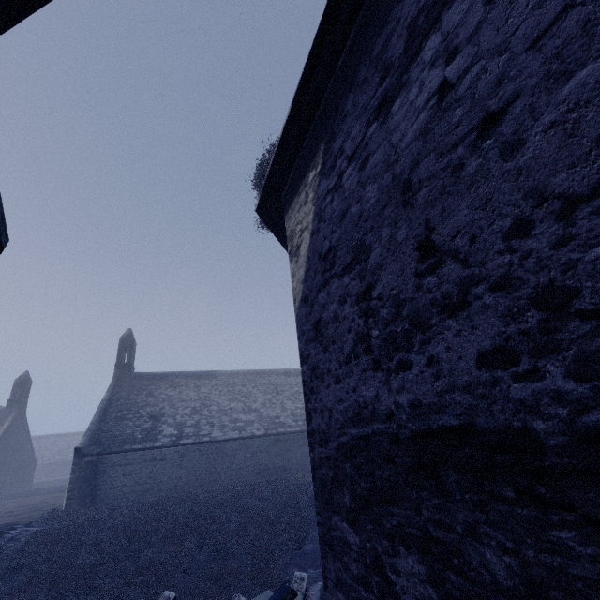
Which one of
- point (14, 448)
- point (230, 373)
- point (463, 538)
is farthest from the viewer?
point (14, 448)

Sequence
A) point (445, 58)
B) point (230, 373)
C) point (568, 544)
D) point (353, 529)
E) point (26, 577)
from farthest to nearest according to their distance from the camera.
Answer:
point (230, 373) > point (26, 577) > point (353, 529) > point (445, 58) > point (568, 544)

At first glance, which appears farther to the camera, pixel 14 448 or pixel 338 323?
pixel 14 448

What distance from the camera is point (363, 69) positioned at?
12.3ft

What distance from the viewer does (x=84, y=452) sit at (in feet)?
59.5

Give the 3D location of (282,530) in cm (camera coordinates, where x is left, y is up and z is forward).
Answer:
(44, -588, 766)

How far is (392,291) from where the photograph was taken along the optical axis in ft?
9.76

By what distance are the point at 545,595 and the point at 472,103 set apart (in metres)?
3.18

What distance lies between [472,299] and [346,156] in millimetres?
2735

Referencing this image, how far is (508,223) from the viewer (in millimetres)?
1967

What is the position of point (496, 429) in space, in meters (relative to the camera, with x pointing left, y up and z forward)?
(-1.29, -0.86, 1.98)

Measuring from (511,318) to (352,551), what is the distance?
3.13 metres

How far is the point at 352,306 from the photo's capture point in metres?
3.64

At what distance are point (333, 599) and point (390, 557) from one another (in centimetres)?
159

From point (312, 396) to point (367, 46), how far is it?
15.4ft

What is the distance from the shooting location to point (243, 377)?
29188 millimetres

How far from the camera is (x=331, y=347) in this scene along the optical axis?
409 cm

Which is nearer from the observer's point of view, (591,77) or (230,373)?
(591,77)

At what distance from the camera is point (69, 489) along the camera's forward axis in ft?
56.1

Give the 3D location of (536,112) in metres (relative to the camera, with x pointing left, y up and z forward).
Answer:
(-1.46, 1.16, 1.84)

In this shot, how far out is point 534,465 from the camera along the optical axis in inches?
69.4

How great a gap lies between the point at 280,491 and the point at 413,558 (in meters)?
12.2

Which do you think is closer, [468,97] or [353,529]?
[468,97]
